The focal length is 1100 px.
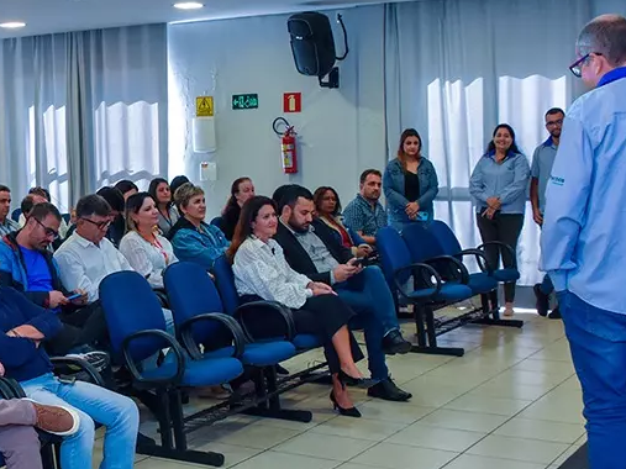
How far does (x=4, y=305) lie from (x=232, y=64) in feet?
21.8

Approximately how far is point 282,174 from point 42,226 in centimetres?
500

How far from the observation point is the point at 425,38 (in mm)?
9696

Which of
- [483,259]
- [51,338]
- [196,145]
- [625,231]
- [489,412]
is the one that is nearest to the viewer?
[625,231]

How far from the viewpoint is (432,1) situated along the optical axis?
379 inches

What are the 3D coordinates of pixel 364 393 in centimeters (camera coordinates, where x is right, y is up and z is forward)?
(29, -89, 618)

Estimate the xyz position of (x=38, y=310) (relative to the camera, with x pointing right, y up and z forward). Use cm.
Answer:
(-110, -31, 435)

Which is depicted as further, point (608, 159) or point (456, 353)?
point (456, 353)

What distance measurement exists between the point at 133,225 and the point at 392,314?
157cm

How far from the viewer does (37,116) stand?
38.4 ft

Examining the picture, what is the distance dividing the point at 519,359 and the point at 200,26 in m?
5.20

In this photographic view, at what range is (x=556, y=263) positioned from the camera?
3443 mm

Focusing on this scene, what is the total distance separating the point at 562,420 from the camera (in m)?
5.52

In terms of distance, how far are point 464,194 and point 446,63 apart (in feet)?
3.77

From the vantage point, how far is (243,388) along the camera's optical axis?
6.12 m

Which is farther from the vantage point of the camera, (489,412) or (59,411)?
(489,412)

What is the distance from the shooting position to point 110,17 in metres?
10.2

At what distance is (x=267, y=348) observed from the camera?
5268 millimetres

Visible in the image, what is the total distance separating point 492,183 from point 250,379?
358cm

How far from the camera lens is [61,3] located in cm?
909

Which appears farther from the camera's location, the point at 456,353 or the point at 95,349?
the point at 456,353

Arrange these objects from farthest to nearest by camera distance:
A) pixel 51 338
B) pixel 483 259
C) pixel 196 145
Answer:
pixel 196 145 → pixel 483 259 → pixel 51 338

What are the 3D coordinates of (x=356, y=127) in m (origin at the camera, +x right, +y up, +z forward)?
(0.39, 0.97, 10.03)
